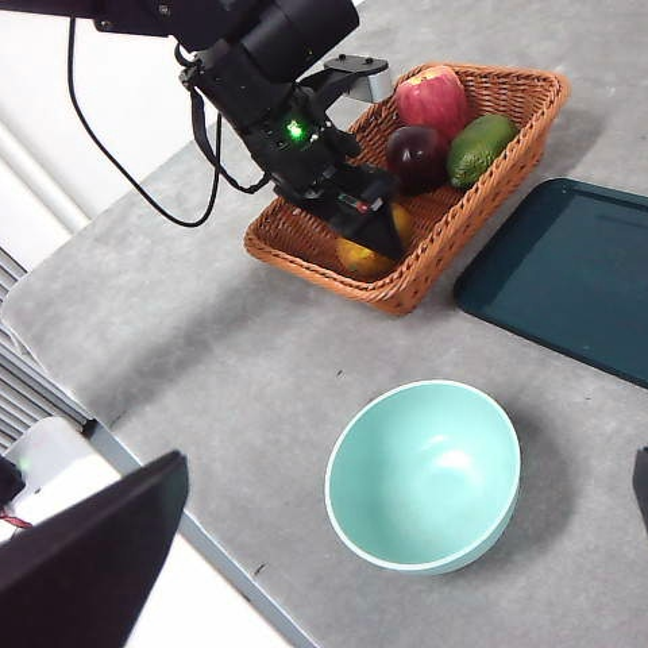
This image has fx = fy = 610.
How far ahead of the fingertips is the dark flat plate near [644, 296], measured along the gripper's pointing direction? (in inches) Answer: 12.7 inches.
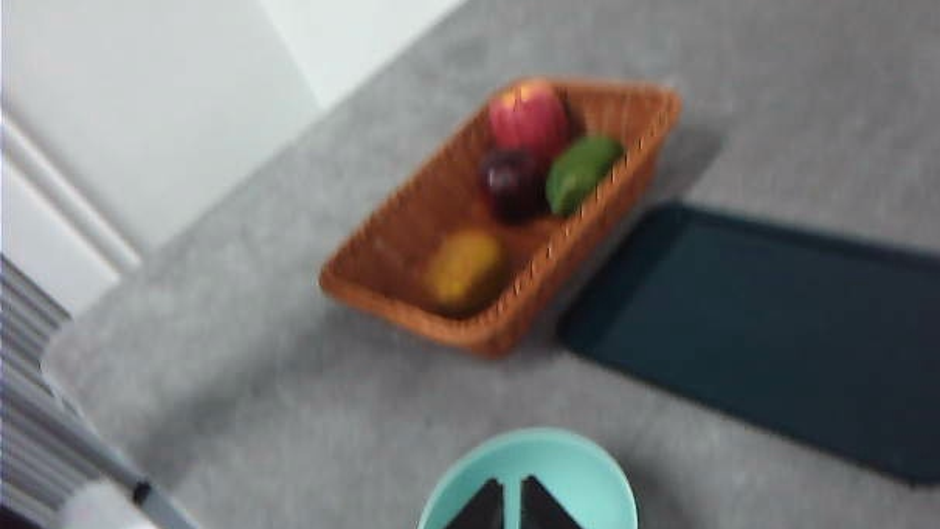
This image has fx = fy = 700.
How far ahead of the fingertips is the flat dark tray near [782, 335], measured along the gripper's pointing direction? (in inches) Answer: 12.4 inches.
